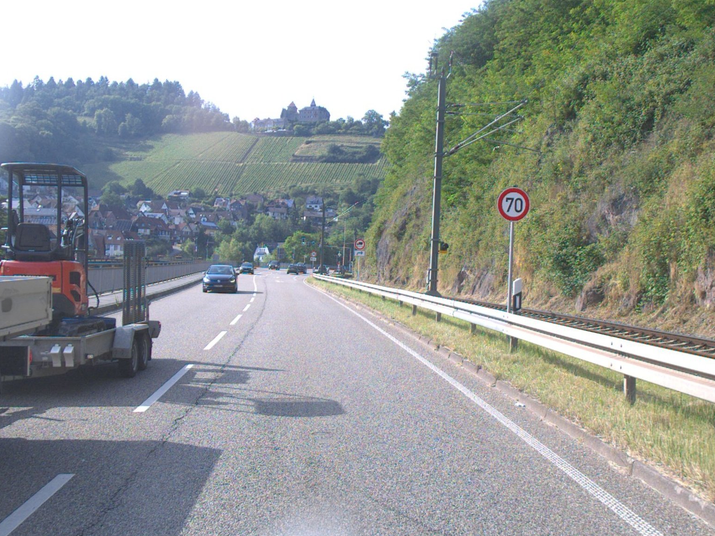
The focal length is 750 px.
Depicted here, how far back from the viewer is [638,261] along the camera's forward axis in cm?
2803

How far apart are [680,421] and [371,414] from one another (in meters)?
2.90

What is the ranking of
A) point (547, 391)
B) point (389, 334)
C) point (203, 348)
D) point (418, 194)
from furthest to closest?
point (418, 194), point (389, 334), point (203, 348), point (547, 391)

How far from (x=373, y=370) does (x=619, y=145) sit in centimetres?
2606

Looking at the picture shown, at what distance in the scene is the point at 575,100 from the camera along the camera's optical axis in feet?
129

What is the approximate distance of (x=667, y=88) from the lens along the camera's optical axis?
106 ft

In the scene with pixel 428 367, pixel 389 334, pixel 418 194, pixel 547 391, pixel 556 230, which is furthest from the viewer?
pixel 418 194

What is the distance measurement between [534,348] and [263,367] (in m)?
3.96

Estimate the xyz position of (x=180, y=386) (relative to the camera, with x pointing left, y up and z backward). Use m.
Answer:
(2.24, -1.43, -9.46)

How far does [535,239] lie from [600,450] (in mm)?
32611

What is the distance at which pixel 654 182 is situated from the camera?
29.1 meters

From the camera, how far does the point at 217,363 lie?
11667mm

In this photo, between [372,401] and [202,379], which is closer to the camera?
[372,401]

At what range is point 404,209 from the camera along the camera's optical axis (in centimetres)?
7120

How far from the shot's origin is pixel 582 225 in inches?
1319

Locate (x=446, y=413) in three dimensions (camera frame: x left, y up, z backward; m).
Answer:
(-0.94, -1.45, -7.92)

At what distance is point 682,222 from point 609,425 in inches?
812

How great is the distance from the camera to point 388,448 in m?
6.41

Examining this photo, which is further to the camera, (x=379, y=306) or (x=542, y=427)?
(x=379, y=306)

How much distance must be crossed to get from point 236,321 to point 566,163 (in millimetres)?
22486

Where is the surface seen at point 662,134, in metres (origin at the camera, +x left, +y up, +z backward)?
(-12.71, 5.32, -31.59)

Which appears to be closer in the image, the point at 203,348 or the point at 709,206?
the point at 203,348

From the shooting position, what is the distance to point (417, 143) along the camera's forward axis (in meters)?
76.3
